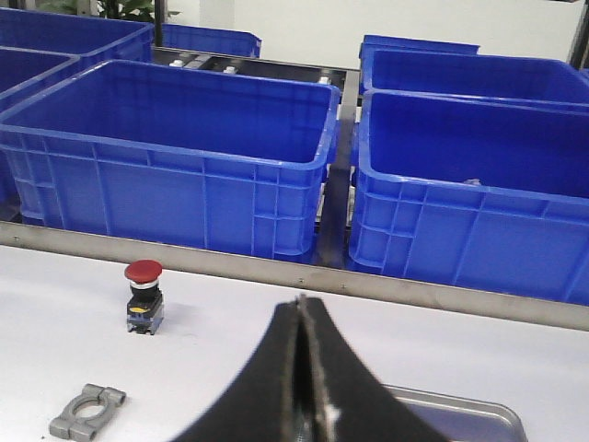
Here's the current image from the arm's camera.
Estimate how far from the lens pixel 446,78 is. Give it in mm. The distance from the camera to pixel 446,78 is 1014 mm.
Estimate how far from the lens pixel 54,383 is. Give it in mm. The distance from the camera to pixel 54,383 is 433 mm.
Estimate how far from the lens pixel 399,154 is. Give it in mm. The distance from the camera to pixel 399,154 is 808 mm.
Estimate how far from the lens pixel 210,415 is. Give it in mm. The distance from the camera to pixel 210,415 is 68 mm.
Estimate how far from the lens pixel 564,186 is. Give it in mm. The distance from the camera to pixel 564,186 is 780 mm.
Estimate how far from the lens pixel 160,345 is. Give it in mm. The distance from the camera to pixel 160,345 is 489 mm.
